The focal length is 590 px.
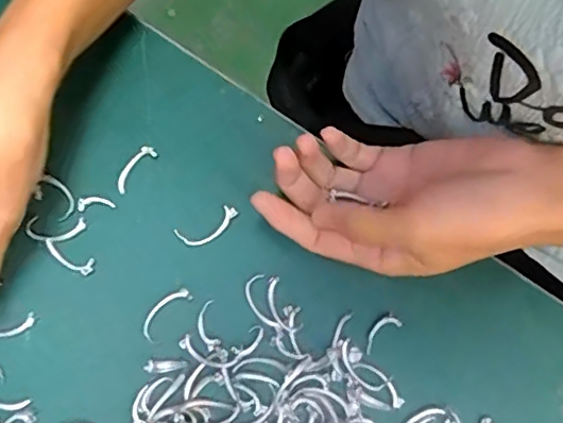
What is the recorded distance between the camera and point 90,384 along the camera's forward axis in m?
0.318

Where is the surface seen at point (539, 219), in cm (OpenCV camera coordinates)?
(11.3, 0.4, 25.4)

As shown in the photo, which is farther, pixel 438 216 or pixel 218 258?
pixel 218 258

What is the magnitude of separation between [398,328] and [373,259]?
0.161ft

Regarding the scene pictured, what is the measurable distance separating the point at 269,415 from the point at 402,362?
72 millimetres

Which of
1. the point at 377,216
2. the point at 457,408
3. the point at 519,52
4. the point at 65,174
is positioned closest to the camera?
the point at 519,52

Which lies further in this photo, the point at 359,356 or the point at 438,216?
the point at 359,356

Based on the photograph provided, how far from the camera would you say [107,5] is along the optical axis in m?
0.313

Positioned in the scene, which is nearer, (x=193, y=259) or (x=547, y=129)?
(x=547, y=129)

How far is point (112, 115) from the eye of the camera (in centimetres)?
34.3

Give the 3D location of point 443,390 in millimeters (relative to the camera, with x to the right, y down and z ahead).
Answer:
(83, 90, 306)

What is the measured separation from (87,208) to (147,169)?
0.038 metres

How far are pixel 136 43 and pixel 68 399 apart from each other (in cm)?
19.9

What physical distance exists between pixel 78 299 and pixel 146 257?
1.58 inches

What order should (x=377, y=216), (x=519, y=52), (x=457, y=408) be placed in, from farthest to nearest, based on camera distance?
1. (x=457, y=408)
2. (x=377, y=216)
3. (x=519, y=52)

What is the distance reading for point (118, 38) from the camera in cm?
35.0

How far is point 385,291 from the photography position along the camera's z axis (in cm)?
31.8

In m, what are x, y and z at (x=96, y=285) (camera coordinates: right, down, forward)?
(-0.098, 0.038, 0.327)

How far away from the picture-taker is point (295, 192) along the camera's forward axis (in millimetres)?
301

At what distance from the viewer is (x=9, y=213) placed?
281 millimetres

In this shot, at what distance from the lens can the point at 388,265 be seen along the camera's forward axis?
11.19 inches

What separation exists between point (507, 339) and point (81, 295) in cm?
22.5

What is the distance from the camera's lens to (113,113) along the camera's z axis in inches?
13.54
